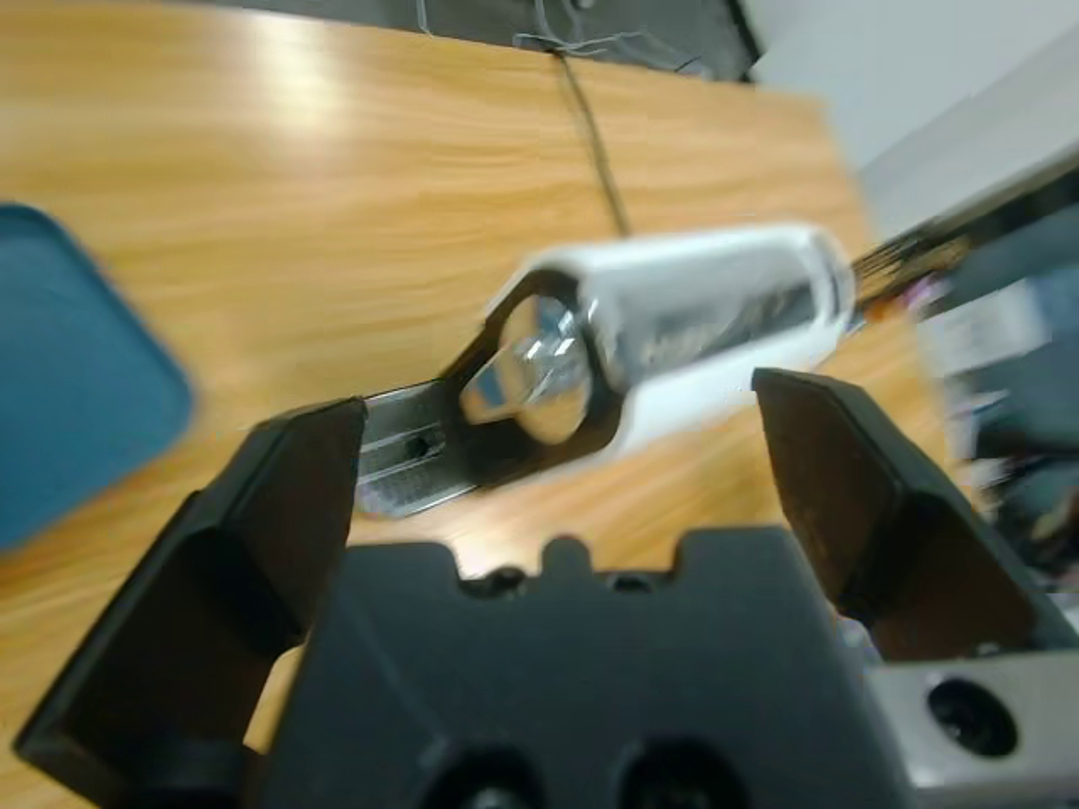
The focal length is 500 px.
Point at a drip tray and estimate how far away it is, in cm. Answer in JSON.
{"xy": [410, 467], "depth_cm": 33.6}
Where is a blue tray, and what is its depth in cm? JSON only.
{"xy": [95, 400], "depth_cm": 27.5}
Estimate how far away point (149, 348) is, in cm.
29.4
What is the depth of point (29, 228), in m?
0.274
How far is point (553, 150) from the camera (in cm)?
50.4
